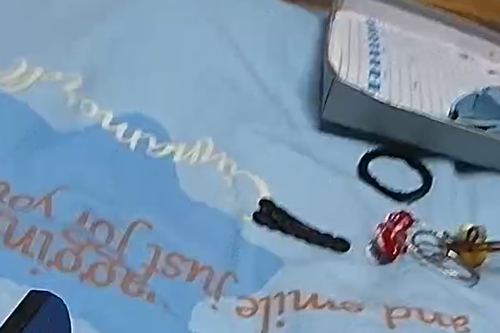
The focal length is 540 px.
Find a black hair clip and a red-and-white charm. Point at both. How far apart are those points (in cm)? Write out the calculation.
Black hair clip: pixel (293, 227), depth ≈ 30.7 cm
Red-and-white charm: pixel (389, 234), depth ≈ 32.5 cm
Gap in the image plane ≈ 5.9 cm
Depth gap = 32.5 − 30.7 = 1.8 cm
Total distance = √(gap in the image plane² + depth gap²) = √(5.9² + 1.8²) = 6.2 cm
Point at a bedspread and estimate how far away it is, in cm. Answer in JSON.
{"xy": [39, 234], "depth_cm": 22.3}
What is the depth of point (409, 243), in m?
0.328
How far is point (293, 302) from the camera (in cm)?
25.2
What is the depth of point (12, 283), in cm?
19.4
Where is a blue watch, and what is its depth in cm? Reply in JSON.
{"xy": [484, 110], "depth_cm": 41.8}
